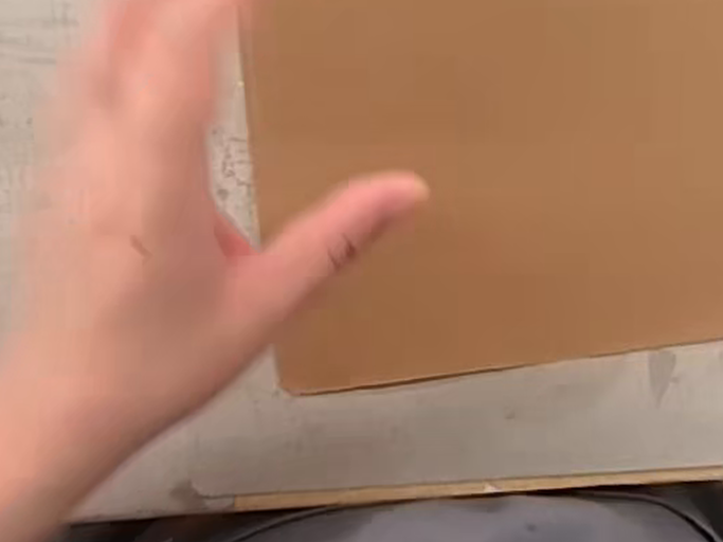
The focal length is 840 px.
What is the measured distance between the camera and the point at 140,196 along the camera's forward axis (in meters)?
0.21

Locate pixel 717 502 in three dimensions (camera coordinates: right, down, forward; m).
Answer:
(0.209, 0.136, 0.475)

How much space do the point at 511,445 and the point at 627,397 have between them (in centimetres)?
5.6

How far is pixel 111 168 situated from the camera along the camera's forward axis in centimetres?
21.2

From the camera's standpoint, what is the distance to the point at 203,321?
22.8 cm

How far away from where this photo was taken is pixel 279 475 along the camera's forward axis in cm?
36.8

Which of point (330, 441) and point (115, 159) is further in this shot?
point (330, 441)

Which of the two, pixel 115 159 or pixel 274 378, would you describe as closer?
pixel 115 159

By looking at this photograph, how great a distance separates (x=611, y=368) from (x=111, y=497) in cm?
21.9

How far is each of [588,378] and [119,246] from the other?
225 millimetres

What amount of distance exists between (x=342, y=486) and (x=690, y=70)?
241 millimetres

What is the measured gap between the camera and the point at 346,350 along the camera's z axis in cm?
37.0

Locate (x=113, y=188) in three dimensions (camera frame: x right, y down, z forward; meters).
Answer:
(-0.060, -0.020, 0.213)

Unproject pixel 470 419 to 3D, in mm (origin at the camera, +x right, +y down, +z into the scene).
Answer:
(49, 66, 368)

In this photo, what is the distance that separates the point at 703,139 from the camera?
1.184 feet

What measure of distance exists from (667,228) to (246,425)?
20.4cm

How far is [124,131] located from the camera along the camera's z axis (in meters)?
0.21

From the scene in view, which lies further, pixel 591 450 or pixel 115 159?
pixel 591 450

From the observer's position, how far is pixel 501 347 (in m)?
0.37

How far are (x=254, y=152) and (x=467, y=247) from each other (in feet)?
0.33

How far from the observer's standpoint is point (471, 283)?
0.37 metres
